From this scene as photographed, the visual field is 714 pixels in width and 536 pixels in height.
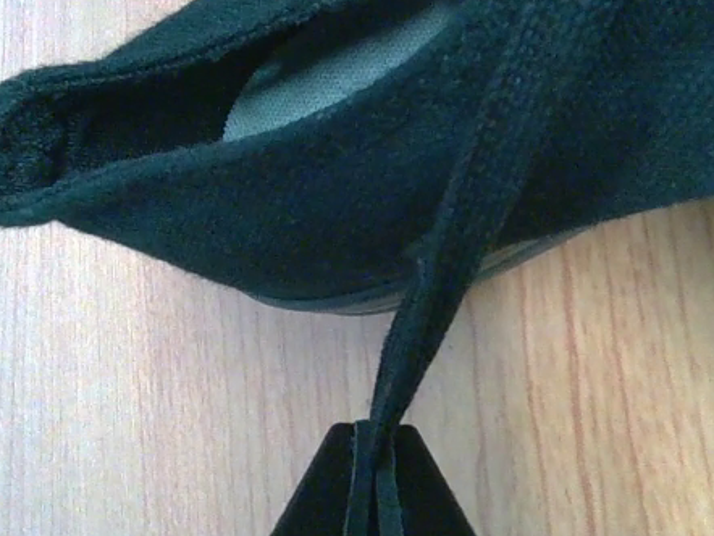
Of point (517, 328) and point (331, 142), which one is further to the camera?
point (517, 328)

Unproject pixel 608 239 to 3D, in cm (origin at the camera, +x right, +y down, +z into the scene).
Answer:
(4.4, -0.5, 11.0)

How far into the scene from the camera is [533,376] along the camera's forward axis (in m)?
0.116

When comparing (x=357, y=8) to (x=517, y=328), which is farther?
(x=517, y=328)

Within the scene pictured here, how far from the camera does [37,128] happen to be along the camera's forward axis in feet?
0.290

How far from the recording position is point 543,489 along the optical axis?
114mm

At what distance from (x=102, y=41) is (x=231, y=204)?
0.152 metres

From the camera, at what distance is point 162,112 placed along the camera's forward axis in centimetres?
10.2

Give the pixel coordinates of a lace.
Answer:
(496,129)

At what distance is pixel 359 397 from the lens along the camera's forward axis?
0.138 m

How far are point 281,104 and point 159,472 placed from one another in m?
0.117

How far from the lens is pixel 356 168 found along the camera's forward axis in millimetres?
74

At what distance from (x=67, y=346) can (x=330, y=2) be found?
0.156 meters

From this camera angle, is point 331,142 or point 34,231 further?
point 34,231

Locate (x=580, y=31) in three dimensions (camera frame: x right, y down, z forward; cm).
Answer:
(2.2, -2.4, 6.1)

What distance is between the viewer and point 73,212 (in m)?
0.084

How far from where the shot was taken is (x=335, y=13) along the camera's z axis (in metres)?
0.091

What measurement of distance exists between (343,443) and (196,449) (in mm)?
91
